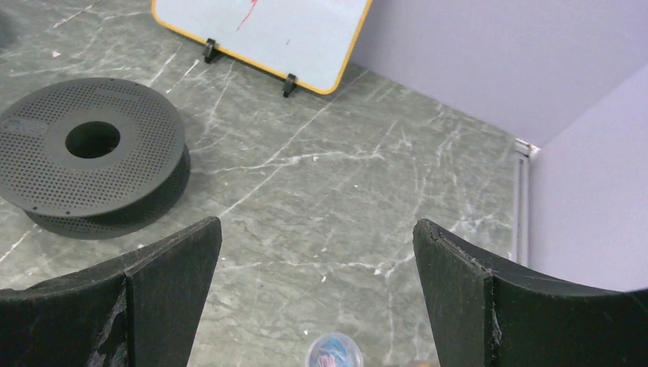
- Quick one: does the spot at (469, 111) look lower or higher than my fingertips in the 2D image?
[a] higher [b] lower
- a
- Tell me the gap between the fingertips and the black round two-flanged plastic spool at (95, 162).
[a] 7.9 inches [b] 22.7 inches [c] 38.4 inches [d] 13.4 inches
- d
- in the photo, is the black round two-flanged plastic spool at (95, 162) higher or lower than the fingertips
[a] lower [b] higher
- b
